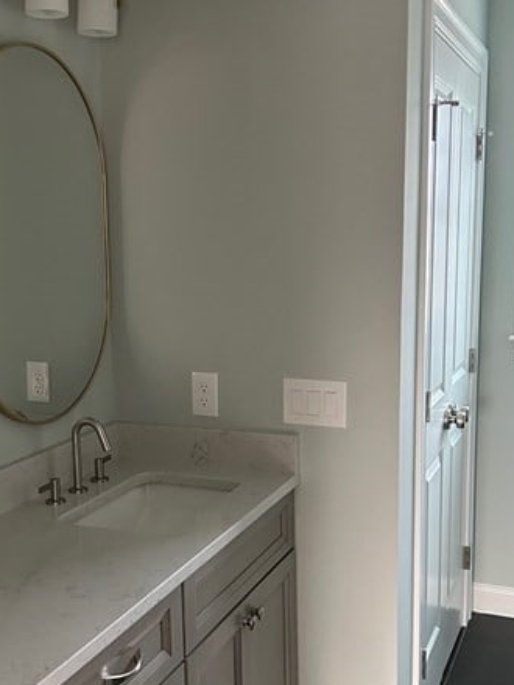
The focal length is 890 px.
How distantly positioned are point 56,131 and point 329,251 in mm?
753

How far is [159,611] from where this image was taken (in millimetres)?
1668

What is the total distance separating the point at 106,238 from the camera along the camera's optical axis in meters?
2.48

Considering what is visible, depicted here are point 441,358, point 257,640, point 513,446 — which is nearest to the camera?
point 257,640

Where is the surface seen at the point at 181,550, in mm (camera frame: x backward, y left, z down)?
(-1799, 154, 424)

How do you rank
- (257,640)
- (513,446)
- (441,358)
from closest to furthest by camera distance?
(257,640) < (441,358) < (513,446)

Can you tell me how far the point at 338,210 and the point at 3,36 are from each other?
0.90 m

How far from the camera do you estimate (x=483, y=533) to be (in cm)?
358

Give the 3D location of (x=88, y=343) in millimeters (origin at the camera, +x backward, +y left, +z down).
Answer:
(-2401, 460, 2)

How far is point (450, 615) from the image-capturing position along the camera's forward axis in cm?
321

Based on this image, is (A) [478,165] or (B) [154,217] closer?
(B) [154,217]

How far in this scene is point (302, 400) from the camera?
2.35 metres

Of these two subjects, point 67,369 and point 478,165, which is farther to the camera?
point 478,165

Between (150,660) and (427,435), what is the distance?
49.3 inches

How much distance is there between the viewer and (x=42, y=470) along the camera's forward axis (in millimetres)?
2194

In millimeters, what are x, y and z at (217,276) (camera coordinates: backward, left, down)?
(-2407, 108, -178)

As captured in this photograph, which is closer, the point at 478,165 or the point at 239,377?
the point at 239,377

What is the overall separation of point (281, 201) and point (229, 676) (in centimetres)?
117

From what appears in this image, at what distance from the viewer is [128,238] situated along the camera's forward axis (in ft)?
8.16

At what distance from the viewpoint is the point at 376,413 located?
7.51 feet

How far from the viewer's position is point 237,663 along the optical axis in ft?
6.68

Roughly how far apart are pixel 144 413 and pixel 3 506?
0.59 meters

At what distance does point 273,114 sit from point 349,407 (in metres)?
0.77
